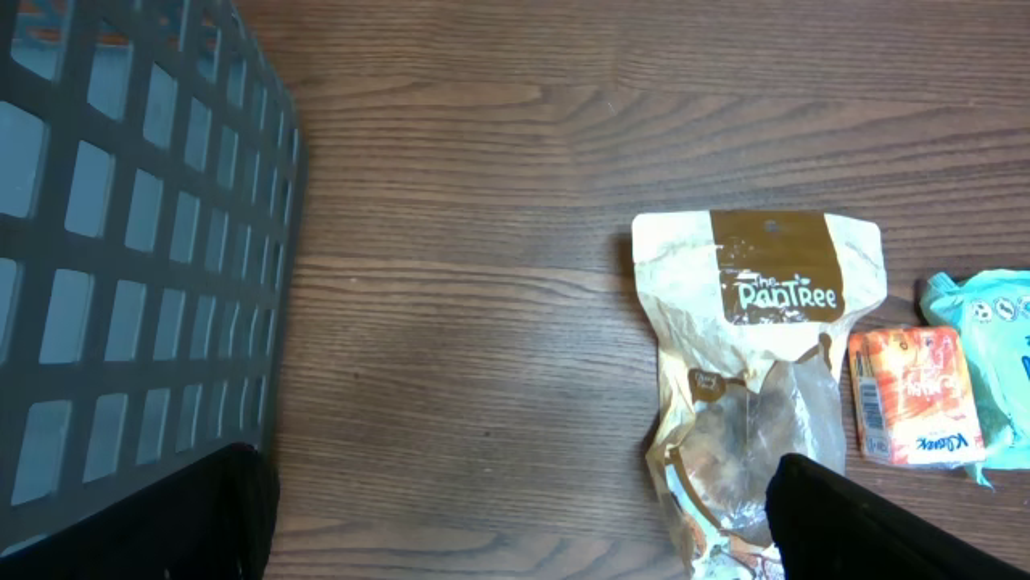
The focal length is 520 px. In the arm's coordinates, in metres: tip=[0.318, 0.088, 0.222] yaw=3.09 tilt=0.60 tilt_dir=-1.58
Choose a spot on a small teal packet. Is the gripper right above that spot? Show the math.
Small teal packet: pixel (982, 305)
Going straight down, the gripper lands at: (526, 400)
Offset right in the image: about 0.262 m
Offset up in the image: about 0.058 m
Image right, in the arm's axes = (cos(yaw), sin(yaw)) = (cos(3.09), sin(3.09)) = (-0.999, 0.052)
Image up, in the arm's axes = (-sin(yaw), cos(yaw)) = (-0.052, -0.999)
Move = offset right * image right + offset up * image up = 0.262 * (-0.999, 0.052) + 0.058 * (-0.052, -0.999) = (-0.265, -0.044) m
New position = tip + move = (0.318, 0.088) + (-0.265, -0.044) = (0.053, 0.044) m
Length of the move = sqrt((-0.265)^2 + (-0.044)^2) = 0.269 m
Lined up (within 0.02 m)? 0.269 >= 0.02, so no
